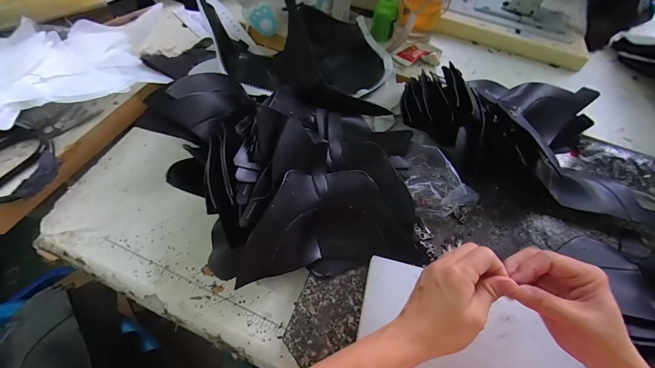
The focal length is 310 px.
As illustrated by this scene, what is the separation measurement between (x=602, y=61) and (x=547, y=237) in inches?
28.37

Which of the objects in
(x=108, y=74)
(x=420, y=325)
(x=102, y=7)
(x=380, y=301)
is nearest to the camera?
(x=420, y=325)

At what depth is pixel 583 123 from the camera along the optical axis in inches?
22.38

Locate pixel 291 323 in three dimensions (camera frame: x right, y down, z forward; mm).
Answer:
(-43, 166, 367)

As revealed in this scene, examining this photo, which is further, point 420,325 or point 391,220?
point 391,220

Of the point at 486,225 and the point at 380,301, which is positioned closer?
the point at 380,301

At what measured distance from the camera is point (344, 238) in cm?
40.4

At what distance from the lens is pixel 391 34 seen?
2.207 ft

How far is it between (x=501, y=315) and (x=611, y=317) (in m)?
0.118

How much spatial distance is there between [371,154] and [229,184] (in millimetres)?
199

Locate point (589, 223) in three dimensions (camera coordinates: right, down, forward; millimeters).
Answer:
(380, 57, 446)

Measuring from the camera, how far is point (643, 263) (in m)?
0.398

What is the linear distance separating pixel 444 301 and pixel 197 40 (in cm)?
63.8

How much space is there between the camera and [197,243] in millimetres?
428

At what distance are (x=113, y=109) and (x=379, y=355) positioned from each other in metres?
0.542

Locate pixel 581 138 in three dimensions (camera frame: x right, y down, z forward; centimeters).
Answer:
(47.0, -8.5, 57.0)

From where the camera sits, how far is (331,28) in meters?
0.640

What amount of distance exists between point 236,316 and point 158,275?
4.71 inches

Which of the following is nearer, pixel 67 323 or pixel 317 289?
pixel 317 289

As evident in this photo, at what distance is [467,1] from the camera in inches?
31.31

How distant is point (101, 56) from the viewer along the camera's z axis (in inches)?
20.71

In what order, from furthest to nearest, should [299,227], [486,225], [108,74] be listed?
1. [108,74]
2. [486,225]
3. [299,227]

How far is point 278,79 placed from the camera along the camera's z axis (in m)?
0.576
